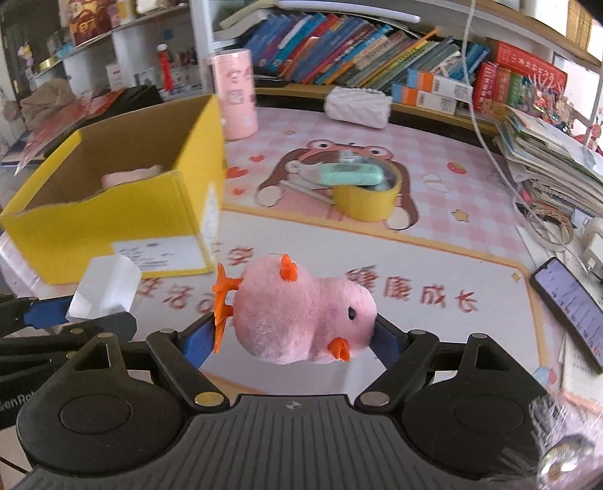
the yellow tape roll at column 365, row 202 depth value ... 292 millimeters
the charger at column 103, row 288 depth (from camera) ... 152 millimeters
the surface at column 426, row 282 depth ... 249 millimeters
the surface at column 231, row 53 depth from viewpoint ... 356 millimeters
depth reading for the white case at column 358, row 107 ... 459 millimeters
